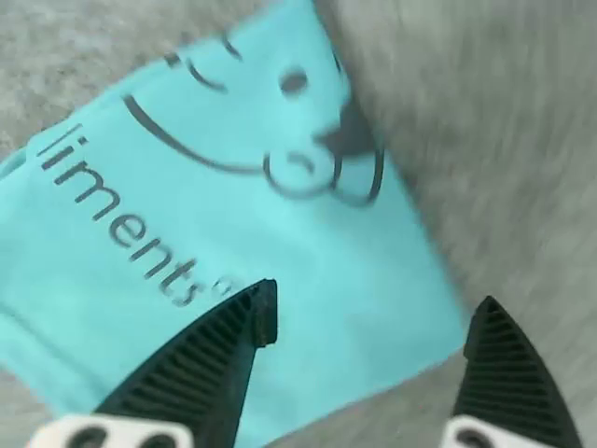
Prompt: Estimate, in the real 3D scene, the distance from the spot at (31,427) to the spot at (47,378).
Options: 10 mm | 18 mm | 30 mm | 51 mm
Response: 30 mm

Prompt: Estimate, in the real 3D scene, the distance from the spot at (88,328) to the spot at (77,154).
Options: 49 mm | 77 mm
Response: 77 mm

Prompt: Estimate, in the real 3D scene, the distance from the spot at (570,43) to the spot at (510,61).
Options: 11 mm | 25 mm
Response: 25 mm

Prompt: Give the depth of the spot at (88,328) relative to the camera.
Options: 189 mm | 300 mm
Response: 189 mm

